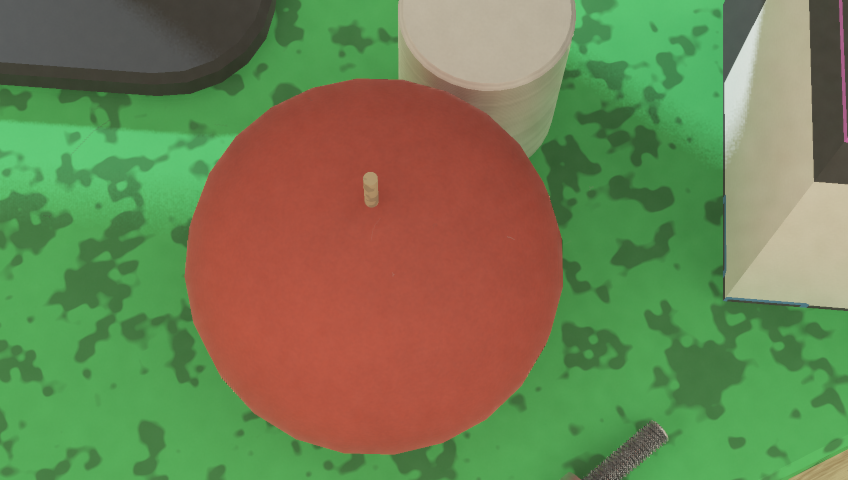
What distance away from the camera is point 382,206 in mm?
232

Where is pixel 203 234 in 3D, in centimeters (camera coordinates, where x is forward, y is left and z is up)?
(24.6, 4.2, 0.1)

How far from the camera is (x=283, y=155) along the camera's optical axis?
24.0 centimetres

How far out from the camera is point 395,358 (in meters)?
0.23

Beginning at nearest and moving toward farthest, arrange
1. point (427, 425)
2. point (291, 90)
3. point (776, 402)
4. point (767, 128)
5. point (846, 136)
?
point (846, 136) < point (427, 425) < point (767, 128) < point (776, 402) < point (291, 90)

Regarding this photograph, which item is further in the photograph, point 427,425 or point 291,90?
point 291,90

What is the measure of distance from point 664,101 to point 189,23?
11.6cm

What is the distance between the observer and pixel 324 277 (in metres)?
0.23

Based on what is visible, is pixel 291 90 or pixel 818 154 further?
pixel 291 90

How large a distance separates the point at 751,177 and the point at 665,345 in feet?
0.14

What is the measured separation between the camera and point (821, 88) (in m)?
0.23

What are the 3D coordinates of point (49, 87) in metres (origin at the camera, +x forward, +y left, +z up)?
(0.314, 0.090, 0.037)

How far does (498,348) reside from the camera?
24.0cm

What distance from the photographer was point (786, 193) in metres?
0.25

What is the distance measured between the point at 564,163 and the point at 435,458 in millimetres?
77

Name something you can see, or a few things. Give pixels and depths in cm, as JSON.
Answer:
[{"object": "cylinder", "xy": [491, 57], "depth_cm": 26.9}]

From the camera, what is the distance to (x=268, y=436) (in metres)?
0.29

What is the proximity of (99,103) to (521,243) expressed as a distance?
0.13 m
